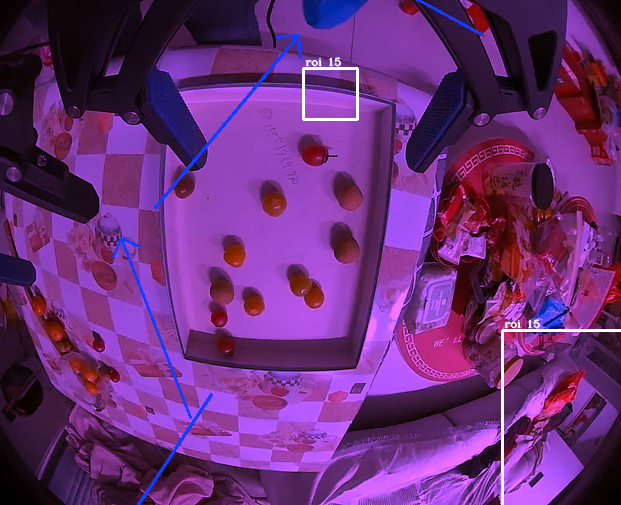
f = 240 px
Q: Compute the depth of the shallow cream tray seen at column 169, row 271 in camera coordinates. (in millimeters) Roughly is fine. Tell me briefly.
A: About 211 mm from the camera.
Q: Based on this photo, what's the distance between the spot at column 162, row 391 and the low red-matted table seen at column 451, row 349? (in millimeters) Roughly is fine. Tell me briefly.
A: 721 mm
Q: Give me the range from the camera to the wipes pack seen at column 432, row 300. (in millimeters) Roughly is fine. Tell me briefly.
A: About 431 mm.
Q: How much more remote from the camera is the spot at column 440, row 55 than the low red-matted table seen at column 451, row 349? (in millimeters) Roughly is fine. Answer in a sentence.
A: The spot at column 440, row 55 is 119 mm farther back.
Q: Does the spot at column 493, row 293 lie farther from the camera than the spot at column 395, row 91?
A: Yep.
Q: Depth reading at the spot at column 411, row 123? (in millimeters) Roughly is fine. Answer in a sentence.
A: I'd estimate 222 mm.
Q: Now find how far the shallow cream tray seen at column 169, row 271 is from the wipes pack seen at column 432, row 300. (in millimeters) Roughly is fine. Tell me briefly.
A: Looks like 459 mm.
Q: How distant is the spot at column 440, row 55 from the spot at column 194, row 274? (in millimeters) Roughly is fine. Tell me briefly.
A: Looks like 1159 mm.
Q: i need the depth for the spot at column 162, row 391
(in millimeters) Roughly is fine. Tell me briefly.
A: 283 mm or so.
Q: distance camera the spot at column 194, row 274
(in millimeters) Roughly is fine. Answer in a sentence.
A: That's 240 mm.
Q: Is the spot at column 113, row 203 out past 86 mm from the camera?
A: Yep.
